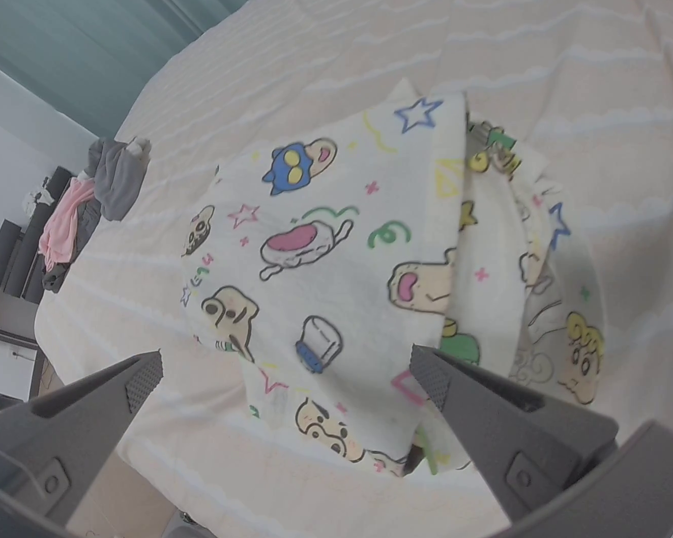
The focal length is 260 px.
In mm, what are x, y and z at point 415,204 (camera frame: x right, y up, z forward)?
(43, 33, 140)

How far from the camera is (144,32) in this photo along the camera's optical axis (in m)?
0.879

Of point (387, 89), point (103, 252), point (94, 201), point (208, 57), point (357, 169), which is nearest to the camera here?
point (357, 169)

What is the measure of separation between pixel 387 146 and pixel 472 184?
0.183 feet

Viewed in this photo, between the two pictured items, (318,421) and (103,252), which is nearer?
(318,421)

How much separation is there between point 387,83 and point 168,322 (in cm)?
37.7

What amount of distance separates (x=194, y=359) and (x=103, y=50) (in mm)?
2096

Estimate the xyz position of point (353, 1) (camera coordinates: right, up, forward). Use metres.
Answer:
(0.061, 0.488, 0.344)

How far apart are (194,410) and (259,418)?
76mm

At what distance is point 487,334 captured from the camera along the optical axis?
5.42 inches

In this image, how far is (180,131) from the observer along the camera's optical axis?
45.0cm

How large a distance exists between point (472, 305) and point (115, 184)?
658mm

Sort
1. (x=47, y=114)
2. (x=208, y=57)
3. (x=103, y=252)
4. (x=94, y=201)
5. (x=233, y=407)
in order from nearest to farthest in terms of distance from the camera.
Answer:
(x=233, y=407), (x=103, y=252), (x=94, y=201), (x=208, y=57), (x=47, y=114)

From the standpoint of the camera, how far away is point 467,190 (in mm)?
148

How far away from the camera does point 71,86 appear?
104.0 centimetres

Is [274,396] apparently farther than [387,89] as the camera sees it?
No

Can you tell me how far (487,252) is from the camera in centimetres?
14.3

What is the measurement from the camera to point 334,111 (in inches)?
10.47

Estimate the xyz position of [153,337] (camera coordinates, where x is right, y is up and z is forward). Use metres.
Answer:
(-0.221, -0.095, 0.278)

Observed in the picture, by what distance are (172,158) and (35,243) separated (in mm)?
2075

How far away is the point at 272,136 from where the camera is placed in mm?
296

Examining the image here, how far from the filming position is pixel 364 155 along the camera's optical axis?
0.511 feet
